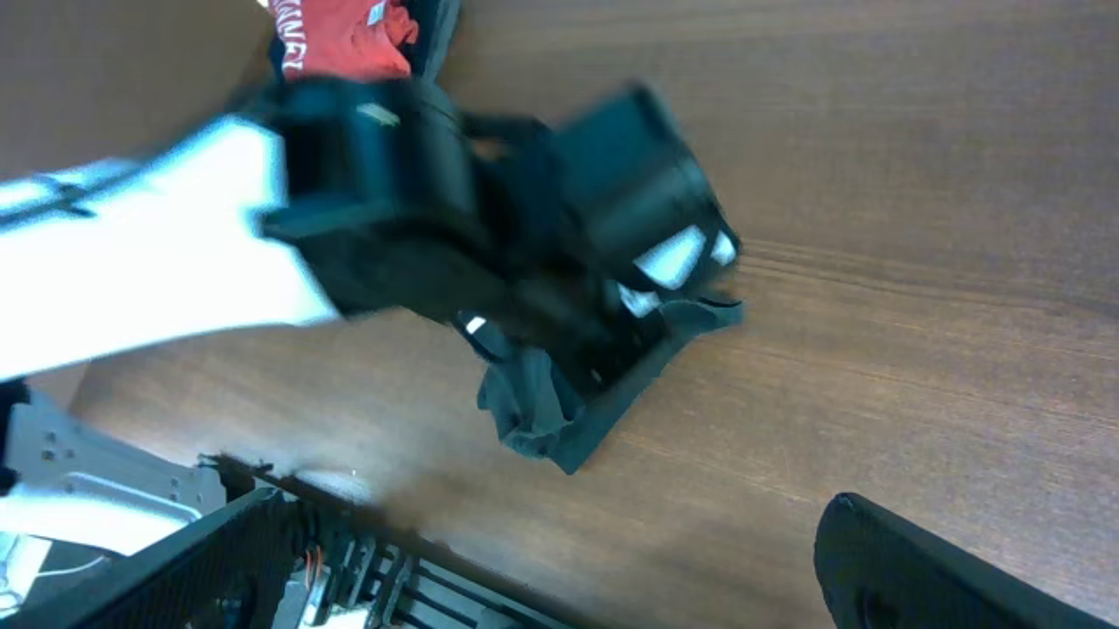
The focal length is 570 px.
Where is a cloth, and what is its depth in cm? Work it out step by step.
Position in the image: (343, 35)
Edges: (282, 41), (415, 41)
Size in pixels = 415 − 282 = 133 px
Actual size ≈ 18.7 cm
Distance = focal length × actual size ÷ size in pixels = 570 × 18.7 ÷ 133 = 80.1 cm
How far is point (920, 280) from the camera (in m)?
0.450
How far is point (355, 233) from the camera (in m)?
0.182
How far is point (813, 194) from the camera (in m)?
0.511
